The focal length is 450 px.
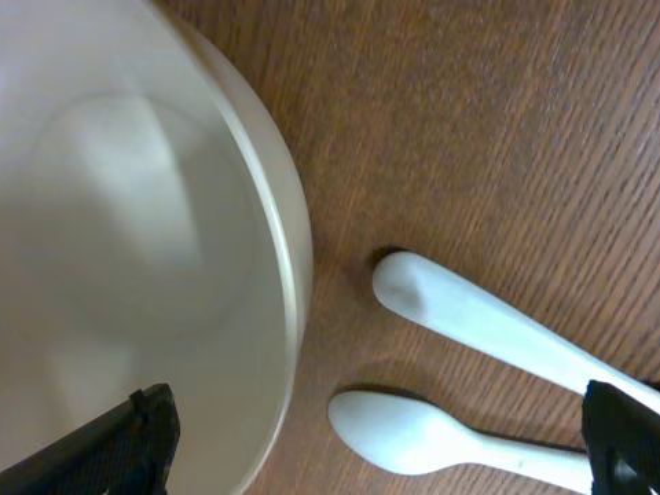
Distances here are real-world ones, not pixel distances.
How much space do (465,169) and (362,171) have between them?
0.110 feet

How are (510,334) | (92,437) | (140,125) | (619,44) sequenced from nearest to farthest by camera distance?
1. (92,437)
2. (619,44)
3. (510,334)
4. (140,125)

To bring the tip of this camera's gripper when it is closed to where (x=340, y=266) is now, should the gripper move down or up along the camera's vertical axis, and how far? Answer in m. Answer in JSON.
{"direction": "up", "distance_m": 0.028}

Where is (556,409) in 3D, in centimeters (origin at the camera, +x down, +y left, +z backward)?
(5.8, -8.2, -15.4)

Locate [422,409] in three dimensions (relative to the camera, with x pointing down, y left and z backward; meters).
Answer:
(0.059, -0.034, -0.161)

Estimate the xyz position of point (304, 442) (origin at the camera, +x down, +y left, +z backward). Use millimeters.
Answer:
(81, 10, -187)

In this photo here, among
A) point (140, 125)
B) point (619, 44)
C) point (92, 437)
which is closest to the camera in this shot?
point (92, 437)

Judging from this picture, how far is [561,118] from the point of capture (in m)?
0.13

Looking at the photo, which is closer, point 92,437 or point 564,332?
point 92,437

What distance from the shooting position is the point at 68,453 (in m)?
0.07

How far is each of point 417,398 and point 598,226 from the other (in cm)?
8.9

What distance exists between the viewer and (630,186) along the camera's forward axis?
0.417 feet

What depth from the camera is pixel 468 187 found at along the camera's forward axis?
0.459ft

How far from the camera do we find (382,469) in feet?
0.59

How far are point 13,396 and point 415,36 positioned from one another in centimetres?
19.5

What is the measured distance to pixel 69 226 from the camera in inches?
7.31

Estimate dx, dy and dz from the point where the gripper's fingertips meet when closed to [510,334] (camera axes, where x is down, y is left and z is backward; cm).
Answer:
(-0.6, -5.1, -4.7)

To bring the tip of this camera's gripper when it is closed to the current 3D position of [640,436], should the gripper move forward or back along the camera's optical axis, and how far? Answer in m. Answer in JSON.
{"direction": "back", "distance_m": 0.024}

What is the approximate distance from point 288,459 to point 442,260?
0.11 m

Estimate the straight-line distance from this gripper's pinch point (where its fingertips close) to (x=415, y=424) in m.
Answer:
0.08

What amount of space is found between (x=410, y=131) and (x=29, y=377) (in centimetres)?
17.4

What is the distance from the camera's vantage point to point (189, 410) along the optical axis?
0.16 meters

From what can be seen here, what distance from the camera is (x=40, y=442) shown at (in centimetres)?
17.0

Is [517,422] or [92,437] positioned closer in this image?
[92,437]

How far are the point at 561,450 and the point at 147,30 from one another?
205 millimetres

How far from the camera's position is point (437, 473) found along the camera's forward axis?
0.575ft
